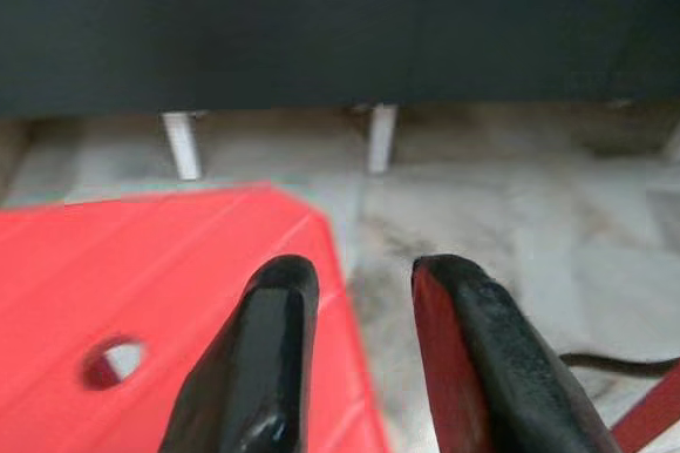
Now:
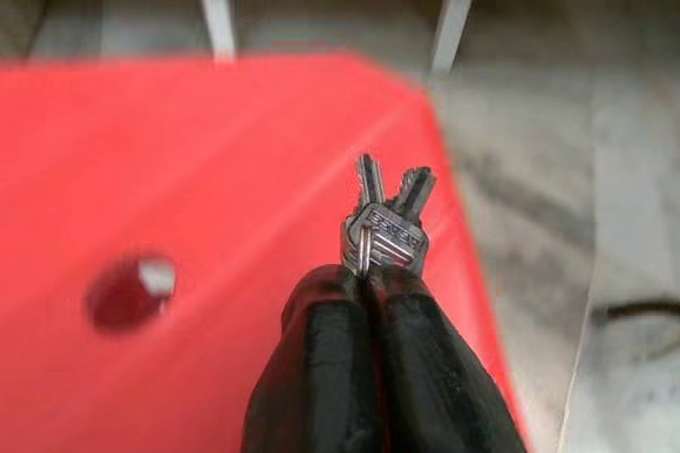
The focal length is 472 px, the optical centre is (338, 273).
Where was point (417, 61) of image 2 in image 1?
[356, 166]
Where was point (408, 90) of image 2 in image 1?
[291, 204]
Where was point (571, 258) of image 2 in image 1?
hidden
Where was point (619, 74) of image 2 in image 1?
[528, 167]
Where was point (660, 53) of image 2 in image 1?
[560, 148]
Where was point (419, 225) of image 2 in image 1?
moved
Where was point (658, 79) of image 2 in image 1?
[560, 169]
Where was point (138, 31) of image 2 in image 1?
[111, 155]
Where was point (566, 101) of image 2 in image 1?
[485, 191]
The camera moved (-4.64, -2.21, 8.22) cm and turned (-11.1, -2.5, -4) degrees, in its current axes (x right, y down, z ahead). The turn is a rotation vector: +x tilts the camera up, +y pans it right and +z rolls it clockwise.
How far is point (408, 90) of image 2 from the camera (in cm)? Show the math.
Same point in image 1: (291, 204)
Lens distortion: small
With the camera's turn undone = (291, 204) rotated by (11.1, 2.5, 4) degrees = (318, 104)
Disparity in x = 318 - 408 = -90 px
Pixels from centre = 318 - 338 = -20 px
Depth = (focal length * move right - pixels from centre * move ahead) / disparity = (472 * (-4.64) - (-20) * 8.22) / (-90) = (-2190.08 - (-164.4)) / (-90) = -2025.68 / (-90) = 22.5 cm
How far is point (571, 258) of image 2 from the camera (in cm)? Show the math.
Same point in image 1: hidden, so can't triangulate
Depth: about 70.9 cm
